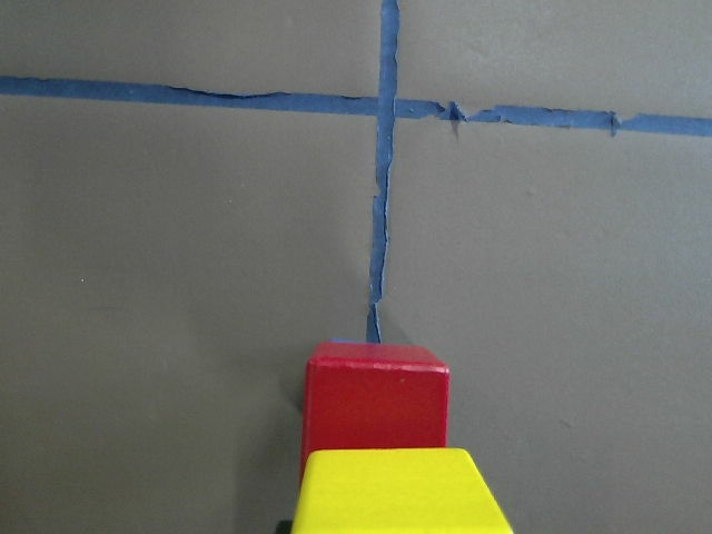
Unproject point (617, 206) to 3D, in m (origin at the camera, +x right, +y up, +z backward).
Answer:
(0.144, 0.035, -0.284)

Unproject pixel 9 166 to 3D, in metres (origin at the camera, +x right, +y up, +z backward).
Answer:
(-0.183, 0.055, -0.272)

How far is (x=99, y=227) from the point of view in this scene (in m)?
0.274

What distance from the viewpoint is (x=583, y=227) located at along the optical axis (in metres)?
0.283

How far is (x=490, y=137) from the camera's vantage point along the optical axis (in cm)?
28.2

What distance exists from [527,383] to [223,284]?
17.3 centimetres

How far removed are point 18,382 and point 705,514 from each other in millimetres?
380

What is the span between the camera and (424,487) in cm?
14.5

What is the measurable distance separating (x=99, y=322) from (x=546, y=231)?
245 mm

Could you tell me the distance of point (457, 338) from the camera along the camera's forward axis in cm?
28.1

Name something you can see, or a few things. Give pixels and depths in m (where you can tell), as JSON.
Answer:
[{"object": "yellow block", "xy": [396, 494], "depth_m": 0.142}, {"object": "red block", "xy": [377, 401]}]

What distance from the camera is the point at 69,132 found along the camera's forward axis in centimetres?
27.4

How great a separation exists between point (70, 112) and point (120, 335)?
12.1 cm

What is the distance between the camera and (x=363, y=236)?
0.916 ft

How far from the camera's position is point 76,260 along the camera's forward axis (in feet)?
0.898
